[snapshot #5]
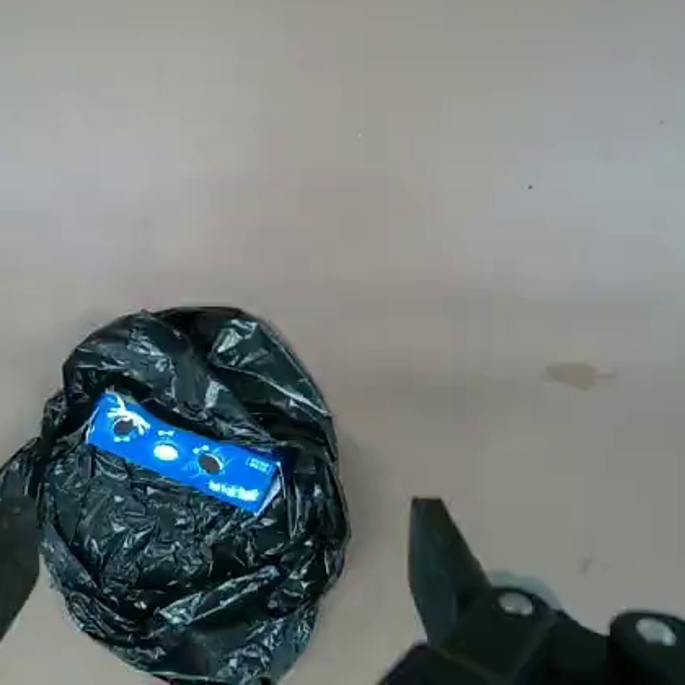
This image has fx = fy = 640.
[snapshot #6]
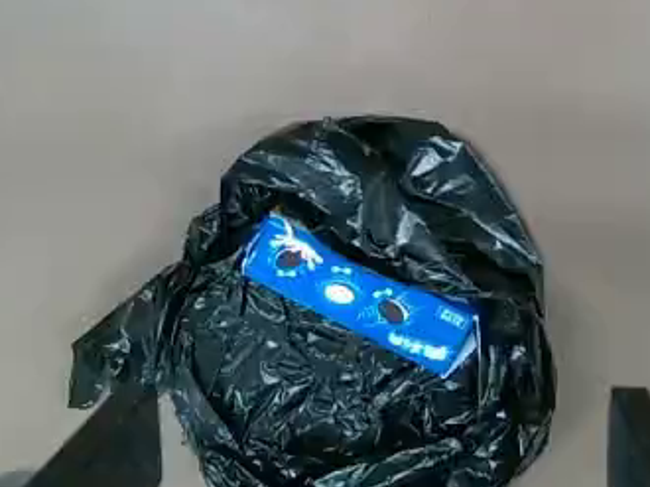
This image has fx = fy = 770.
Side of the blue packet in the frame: right.
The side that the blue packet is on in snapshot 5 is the left.
